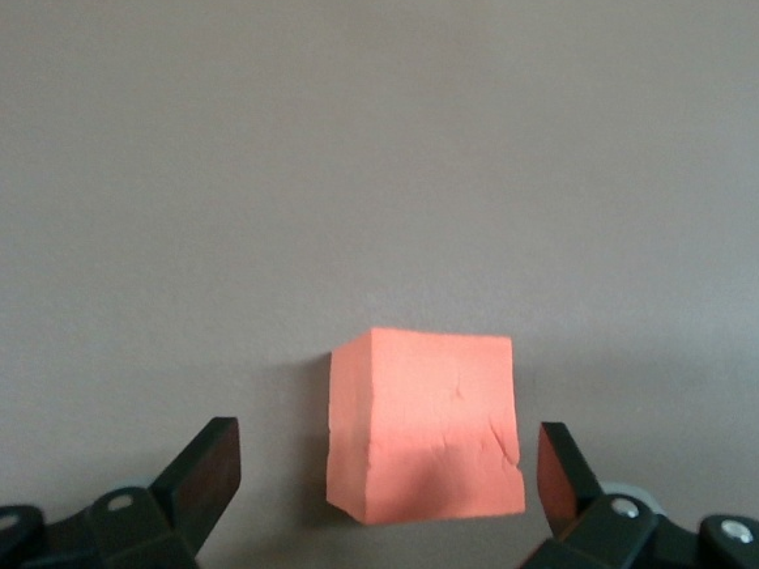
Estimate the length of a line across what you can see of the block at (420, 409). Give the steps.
Physical size ≈ 5.9 cm
Edge pixels: (417, 333), (426, 520)
Apparent size = sqrt((426 - 417)^2 + (520 - 333)^2) = 187 px
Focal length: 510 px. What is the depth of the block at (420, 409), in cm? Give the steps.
Distance from the camera = focal length * physical size / apparent size = 510 * 5.9 / 187 = 16.1 cm
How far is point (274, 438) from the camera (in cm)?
20.1
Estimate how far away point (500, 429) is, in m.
0.175
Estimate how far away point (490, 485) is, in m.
0.167
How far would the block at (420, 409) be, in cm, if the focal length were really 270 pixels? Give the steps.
Distance from the camera = focal length * physical size / apparent size = 270 * 5.9 / 187 = 8.5 cm
